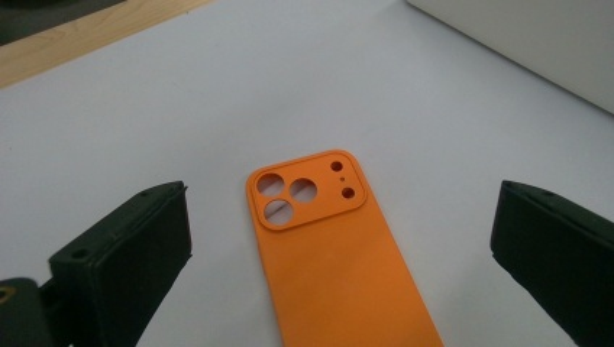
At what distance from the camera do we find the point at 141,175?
209 millimetres

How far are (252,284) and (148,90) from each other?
177 mm

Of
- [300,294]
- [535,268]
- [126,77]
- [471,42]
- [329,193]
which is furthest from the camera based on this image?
[471,42]

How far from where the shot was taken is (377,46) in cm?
27.8

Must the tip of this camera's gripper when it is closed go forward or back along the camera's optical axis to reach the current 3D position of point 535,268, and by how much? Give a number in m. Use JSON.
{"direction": "back", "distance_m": 0.045}

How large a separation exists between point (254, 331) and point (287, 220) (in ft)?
0.207

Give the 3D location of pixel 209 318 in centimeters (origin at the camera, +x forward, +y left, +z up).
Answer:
(16.4, 5.1, -7.7)

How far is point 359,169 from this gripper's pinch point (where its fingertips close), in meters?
0.089

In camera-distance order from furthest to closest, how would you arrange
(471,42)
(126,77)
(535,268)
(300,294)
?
(471,42)
(126,77)
(300,294)
(535,268)

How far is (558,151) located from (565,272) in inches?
8.27

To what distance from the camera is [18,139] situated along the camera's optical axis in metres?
0.223

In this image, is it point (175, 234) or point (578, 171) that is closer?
point (175, 234)

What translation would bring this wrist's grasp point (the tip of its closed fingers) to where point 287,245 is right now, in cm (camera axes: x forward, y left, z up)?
(6.2, 2.1, -3.4)

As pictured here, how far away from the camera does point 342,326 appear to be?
0.154 meters

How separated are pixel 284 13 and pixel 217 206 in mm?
207

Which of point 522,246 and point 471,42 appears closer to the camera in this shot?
point 522,246

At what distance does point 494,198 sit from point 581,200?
0.057m

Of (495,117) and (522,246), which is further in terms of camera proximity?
(495,117)

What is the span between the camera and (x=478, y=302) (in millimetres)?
170

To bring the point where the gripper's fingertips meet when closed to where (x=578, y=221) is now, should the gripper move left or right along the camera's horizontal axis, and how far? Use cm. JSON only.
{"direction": "right", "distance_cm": 4.1}

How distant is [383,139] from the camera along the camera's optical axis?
22.6 cm

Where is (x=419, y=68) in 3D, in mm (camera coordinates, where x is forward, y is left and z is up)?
(264, -96, 88)

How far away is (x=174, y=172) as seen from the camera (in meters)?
0.210

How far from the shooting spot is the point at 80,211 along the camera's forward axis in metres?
0.195

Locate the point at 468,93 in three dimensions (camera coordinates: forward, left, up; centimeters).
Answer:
(25.0, -13.1, 6.4)

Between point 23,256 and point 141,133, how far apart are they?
0.328ft

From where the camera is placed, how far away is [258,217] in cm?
18.1
